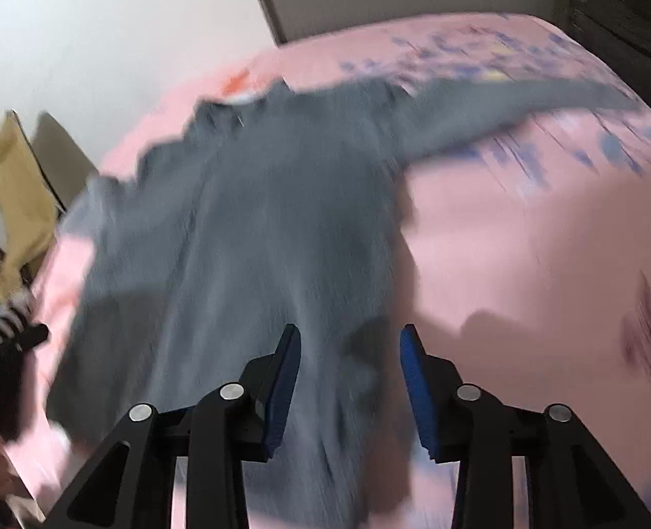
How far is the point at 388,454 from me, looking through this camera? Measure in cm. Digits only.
14.1
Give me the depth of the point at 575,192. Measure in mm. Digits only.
187
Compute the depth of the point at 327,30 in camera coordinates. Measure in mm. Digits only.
632
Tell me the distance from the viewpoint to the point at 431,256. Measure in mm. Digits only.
200
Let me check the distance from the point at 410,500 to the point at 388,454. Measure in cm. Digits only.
3.0
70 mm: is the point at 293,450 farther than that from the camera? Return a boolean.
True
